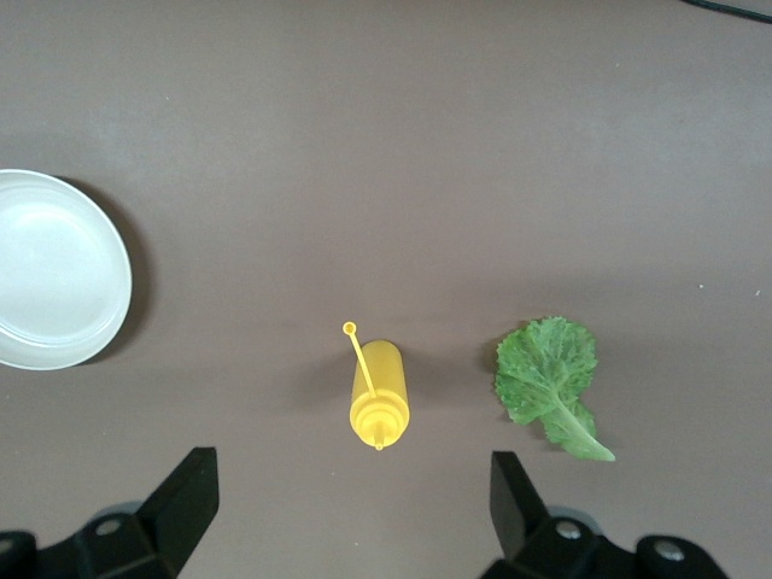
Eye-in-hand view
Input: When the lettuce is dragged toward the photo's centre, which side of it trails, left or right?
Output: Right
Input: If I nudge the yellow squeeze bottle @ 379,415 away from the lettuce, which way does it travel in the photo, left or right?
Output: Left
